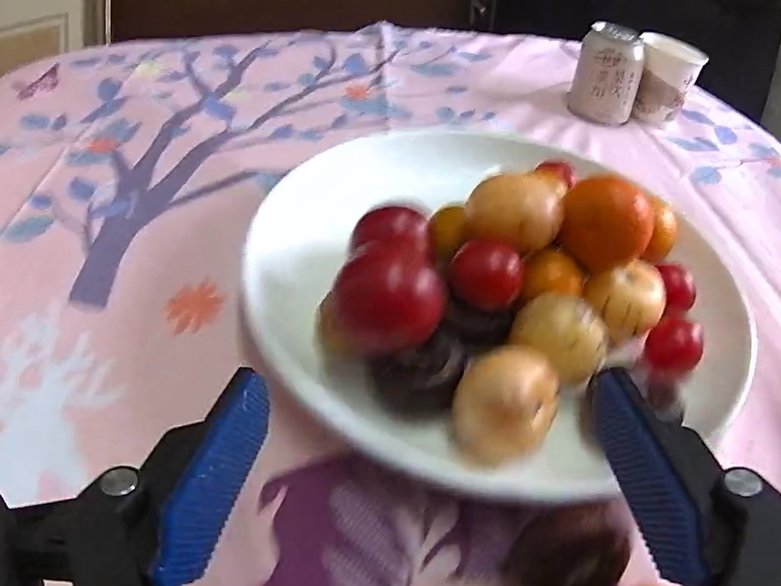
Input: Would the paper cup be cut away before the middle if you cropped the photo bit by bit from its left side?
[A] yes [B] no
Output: B
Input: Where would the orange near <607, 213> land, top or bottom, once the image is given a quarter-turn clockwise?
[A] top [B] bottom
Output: B
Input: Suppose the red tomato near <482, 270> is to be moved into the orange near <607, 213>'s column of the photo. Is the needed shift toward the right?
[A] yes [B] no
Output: A
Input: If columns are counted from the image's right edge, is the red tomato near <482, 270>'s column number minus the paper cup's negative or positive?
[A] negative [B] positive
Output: B
